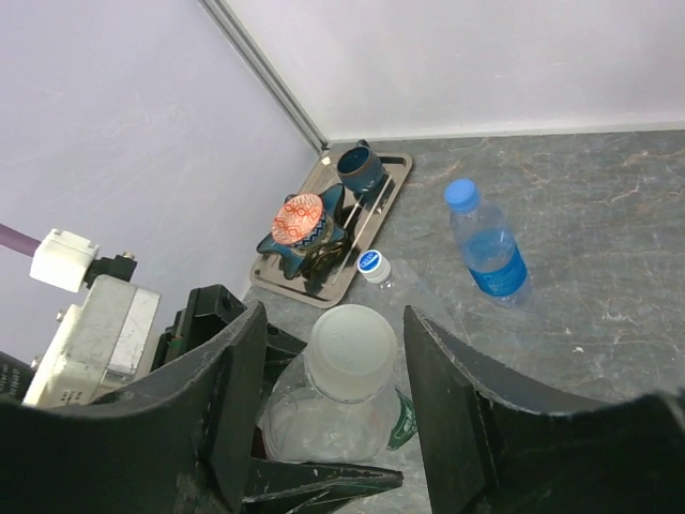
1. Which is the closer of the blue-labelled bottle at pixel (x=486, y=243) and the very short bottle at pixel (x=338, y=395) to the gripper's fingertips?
The very short bottle
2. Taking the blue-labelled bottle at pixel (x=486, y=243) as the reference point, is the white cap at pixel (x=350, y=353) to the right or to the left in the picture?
Left
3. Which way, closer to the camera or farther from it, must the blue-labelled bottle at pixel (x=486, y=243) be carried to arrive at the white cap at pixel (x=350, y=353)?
Closer
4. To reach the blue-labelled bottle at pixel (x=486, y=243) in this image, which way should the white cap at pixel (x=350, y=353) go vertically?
Up
